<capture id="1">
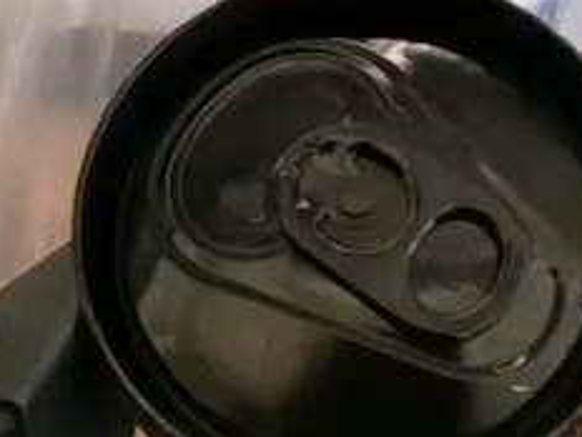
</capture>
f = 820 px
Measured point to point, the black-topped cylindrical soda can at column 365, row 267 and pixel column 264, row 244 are 1.1 cm apart.
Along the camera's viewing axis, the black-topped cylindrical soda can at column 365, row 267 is 8.1 cm out.
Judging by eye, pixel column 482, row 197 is 8.3 cm from the camera.
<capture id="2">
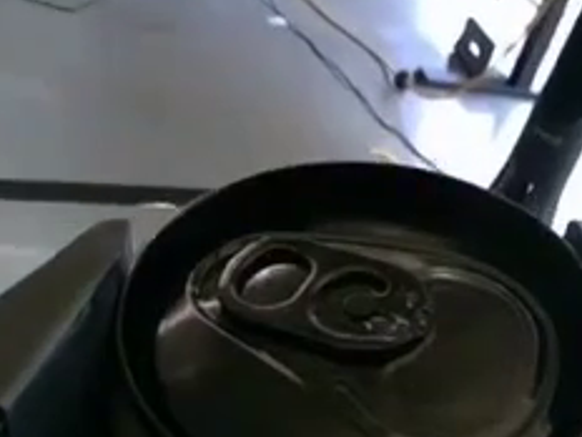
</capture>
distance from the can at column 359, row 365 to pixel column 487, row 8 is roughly 332.9 cm
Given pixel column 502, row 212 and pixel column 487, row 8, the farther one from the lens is pixel column 487, row 8.
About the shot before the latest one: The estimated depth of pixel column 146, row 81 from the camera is 8.7 cm.
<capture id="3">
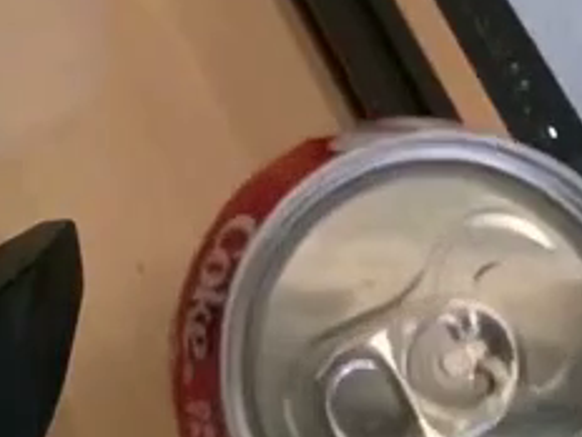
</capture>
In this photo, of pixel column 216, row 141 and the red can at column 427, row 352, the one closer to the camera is the red can at column 427, row 352.
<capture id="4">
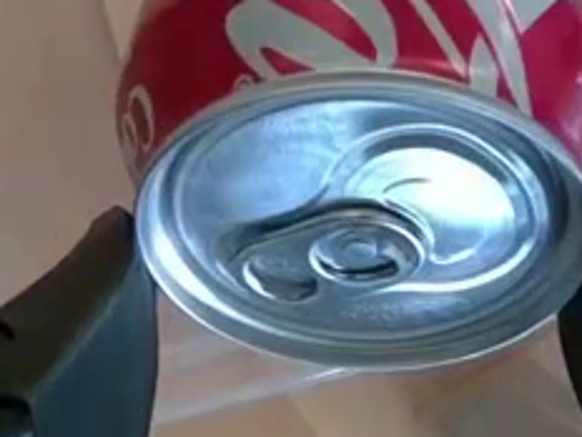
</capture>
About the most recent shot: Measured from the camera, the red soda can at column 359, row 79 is 8.6 cm away.
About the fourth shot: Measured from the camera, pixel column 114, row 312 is 8.1 cm away.
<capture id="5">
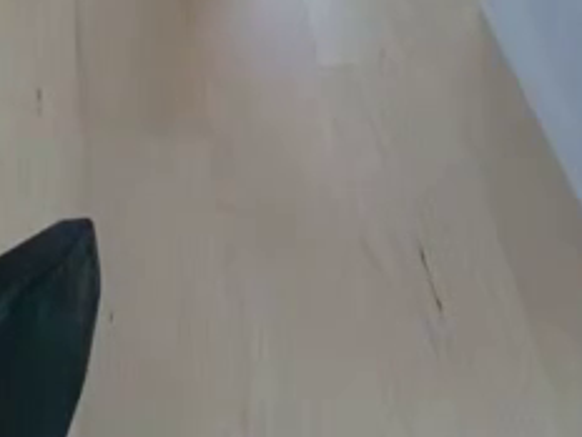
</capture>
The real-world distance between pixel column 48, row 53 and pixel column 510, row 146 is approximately 18.2 cm.
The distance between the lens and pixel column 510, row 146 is 30.2 cm.
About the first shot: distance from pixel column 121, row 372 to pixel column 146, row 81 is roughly 3.1 cm
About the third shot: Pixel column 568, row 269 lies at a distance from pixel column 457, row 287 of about 1.3 cm.
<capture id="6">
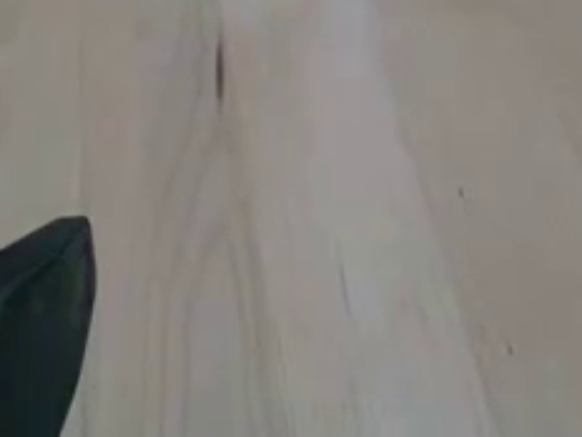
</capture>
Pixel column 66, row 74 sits 25.2 cm from the camera.
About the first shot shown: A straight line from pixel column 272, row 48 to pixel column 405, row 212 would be 2.4 cm long.
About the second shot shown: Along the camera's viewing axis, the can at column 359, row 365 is 8.5 cm out.
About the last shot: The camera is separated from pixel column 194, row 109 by 24.5 cm.
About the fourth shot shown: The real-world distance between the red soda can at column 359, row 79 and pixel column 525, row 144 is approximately 2.0 cm.
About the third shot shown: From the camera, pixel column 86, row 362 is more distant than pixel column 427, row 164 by 11.6 cm.
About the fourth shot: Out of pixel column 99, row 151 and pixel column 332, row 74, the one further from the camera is pixel column 99, row 151.
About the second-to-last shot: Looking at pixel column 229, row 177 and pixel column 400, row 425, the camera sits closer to pixel column 400, row 425.
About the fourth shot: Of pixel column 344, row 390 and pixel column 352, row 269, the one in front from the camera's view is pixel column 352, row 269.
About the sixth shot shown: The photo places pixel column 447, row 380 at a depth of 20.1 cm.
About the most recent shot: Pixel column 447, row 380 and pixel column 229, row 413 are 5.3 cm apart.
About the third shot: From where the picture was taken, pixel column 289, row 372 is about 9.4 cm away.
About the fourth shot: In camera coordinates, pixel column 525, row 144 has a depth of 9.0 cm.
